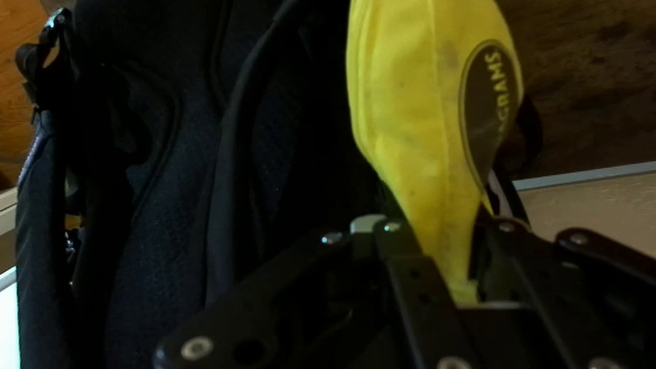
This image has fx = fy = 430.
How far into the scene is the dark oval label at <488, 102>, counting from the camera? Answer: about 0.122 meters
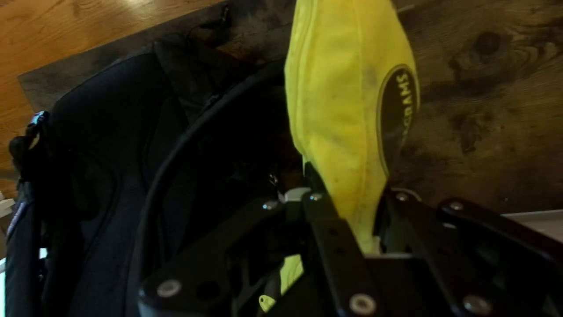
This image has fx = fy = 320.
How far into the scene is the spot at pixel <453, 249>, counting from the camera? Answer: about 0.091 meters
